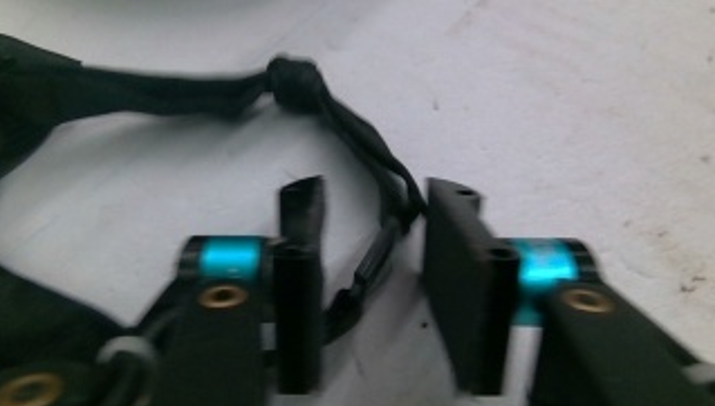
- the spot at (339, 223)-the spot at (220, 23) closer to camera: The spot at (339, 223)
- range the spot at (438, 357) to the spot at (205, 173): 7.1 centimeters
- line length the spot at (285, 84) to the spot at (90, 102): 4.8 centimeters
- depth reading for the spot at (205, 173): 12.1 centimeters
